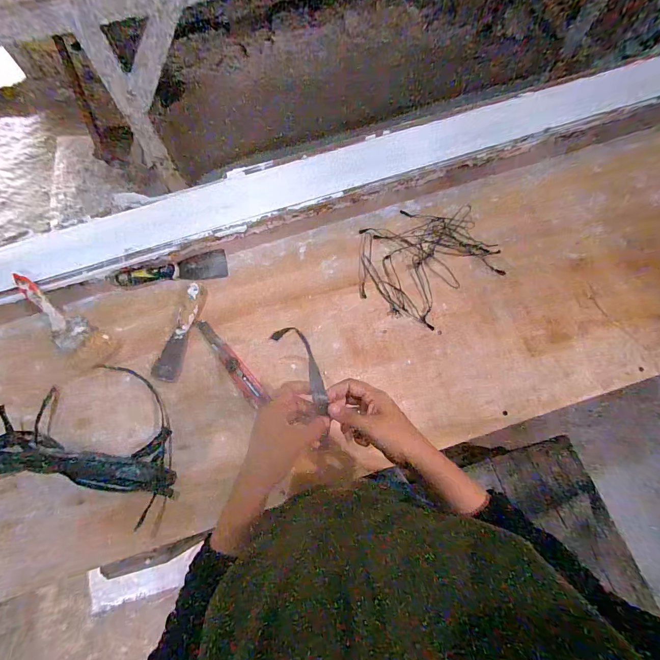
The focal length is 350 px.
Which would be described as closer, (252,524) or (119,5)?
(252,524)

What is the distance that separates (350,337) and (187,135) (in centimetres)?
129.3

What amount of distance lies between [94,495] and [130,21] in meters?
1.27

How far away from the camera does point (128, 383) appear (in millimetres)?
550

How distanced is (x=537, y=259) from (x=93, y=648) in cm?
165.0

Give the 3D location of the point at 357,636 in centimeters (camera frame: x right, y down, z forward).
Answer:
(2.4, 28.1, 31.3)

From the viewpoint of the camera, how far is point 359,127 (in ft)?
4.87

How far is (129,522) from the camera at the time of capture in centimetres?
46.5

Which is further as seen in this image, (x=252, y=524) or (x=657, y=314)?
(x=657, y=314)

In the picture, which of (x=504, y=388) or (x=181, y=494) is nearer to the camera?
(x=181, y=494)

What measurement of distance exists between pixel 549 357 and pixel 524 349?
3.9 cm

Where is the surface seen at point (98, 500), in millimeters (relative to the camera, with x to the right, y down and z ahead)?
(-334, 247, 478)

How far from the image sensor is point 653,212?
0.70m

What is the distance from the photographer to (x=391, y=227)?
2.198 ft

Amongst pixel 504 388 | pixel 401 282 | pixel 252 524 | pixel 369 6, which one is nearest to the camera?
pixel 252 524

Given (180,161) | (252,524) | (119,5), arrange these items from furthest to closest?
(180,161), (119,5), (252,524)

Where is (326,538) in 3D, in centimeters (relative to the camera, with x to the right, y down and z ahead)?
(-0.5, 21.8, 35.9)

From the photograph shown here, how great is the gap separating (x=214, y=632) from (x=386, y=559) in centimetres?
17.1

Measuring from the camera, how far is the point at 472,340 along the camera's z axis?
1.961 ft

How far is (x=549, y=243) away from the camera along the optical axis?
0.68 metres

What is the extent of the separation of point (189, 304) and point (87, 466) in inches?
11.41

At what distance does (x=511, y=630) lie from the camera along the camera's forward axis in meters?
0.29

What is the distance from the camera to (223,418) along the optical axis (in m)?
0.54
